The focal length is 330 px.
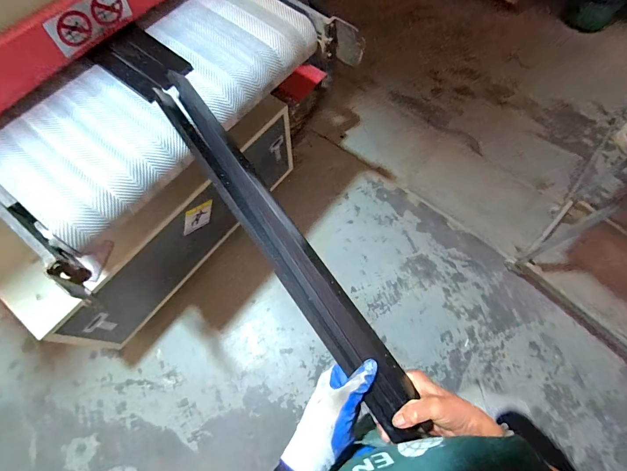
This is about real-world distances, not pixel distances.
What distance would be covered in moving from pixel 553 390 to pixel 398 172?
121.6 centimetres

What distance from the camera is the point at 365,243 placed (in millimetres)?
1629

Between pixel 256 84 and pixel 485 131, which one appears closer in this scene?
pixel 256 84

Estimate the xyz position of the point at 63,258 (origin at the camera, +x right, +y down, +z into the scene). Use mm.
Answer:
(-488, 44, 652)

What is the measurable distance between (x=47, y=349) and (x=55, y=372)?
107 millimetres

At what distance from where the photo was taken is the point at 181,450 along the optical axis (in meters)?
1.327

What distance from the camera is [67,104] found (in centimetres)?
74.5

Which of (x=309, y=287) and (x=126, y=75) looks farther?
(x=126, y=75)

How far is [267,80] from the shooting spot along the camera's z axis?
2.753 ft

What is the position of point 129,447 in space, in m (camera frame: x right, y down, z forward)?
(-0.728, 0.841, 1.322)

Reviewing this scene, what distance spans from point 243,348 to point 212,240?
0.487m

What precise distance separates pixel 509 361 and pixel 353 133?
4.447 feet

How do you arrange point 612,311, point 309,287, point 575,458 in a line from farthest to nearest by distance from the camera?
point 612,311 > point 575,458 > point 309,287

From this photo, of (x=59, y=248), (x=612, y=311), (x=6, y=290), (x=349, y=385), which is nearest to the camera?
(x=349, y=385)

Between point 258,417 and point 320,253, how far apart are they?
0.743m

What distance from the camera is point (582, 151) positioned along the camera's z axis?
76.17 inches

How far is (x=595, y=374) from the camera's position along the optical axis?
1.428 m

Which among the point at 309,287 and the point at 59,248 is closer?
the point at 309,287

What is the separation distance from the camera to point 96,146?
2.315 feet

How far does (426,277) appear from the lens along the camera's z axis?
1.578 m

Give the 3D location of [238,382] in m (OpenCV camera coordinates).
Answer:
(-0.311, 0.611, 1.388)

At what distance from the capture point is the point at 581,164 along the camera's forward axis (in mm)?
1889

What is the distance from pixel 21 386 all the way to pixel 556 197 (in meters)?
2.676
